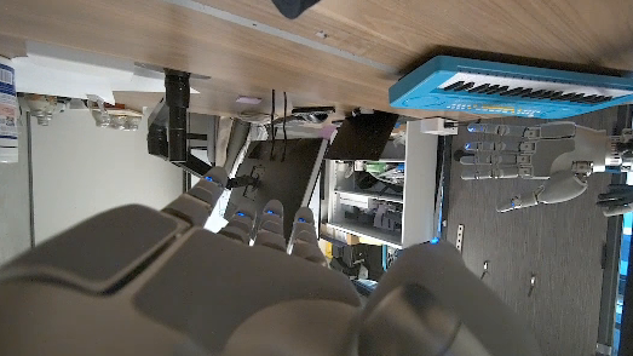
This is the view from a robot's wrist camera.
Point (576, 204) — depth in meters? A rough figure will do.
I'd estimate 1.6 metres.
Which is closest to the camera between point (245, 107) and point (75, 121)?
Should be point (245, 107).
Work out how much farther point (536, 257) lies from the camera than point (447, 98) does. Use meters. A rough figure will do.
It's 1.3 metres farther away.
